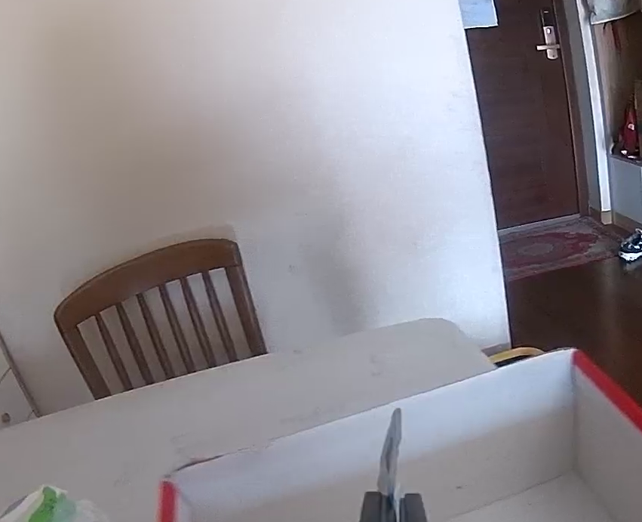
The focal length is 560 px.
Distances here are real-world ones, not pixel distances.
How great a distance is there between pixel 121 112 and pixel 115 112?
14mm

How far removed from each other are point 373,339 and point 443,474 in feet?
0.99

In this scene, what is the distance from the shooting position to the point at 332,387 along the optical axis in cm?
56.6

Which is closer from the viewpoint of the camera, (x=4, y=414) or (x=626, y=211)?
(x=4, y=414)

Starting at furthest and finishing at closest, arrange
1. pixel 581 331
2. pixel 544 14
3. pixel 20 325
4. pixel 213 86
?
1. pixel 544 14
2. pixel 581 331
3. pixel 20 325
4. pixel 213 86

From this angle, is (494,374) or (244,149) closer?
(494,374)

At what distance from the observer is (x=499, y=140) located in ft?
9.41

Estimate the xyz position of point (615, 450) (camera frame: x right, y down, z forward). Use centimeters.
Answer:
(17.7, 10.9, 28.9)

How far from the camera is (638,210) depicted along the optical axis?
2530 mm

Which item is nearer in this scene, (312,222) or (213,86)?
(213,86)

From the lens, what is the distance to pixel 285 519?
334mm

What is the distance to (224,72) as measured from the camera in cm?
116.9

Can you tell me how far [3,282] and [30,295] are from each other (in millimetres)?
83

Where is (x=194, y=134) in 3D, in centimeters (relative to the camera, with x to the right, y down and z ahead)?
(-28.1, -28.4, 120.3)

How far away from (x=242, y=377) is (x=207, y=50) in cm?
80.1

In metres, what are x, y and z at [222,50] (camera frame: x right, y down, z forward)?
(-0.219, -0.460, 1.153)

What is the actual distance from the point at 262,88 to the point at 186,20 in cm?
23.5

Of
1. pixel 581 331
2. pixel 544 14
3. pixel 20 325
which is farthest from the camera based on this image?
pixel 544 14

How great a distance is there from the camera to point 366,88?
3.951ft

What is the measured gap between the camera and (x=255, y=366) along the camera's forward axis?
0.65m

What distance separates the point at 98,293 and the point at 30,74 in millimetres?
537

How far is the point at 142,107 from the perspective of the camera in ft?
3.85

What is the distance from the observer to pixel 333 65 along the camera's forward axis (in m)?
1.18
